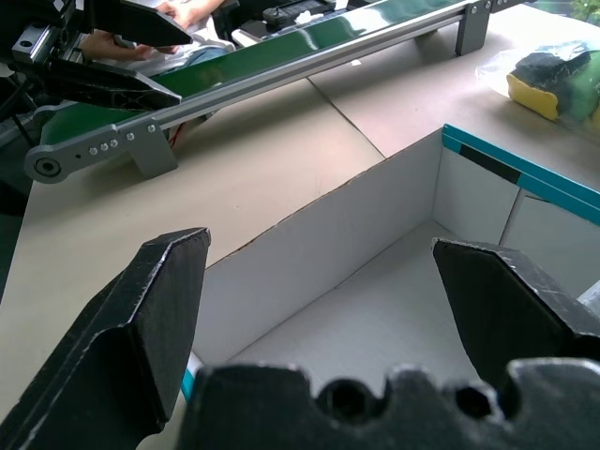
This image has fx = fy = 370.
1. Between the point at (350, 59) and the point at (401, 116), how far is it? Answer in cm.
Roughly 9.7 centimetres in a straight line.
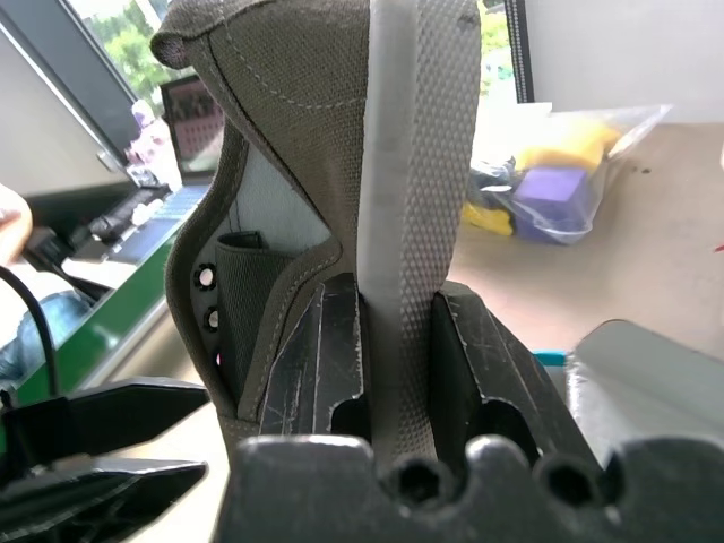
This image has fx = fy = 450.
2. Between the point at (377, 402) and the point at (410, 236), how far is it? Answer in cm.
Roughly 3.0 centimetres in a straight line.
